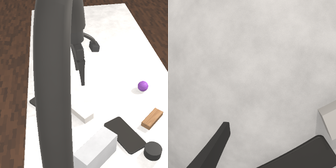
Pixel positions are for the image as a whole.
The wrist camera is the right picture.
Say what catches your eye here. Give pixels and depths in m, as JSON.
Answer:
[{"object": "phone", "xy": [293, 167], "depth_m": 0.223}]

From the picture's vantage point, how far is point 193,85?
23.3 centimetres

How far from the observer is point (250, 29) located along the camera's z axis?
203 millimetres

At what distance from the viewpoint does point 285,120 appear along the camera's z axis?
218mm

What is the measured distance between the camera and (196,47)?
0.727 feet

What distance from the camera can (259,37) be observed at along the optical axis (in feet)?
0.67

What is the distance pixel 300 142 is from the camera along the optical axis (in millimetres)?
221

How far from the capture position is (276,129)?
0.22 metres

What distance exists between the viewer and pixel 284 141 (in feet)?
0.74
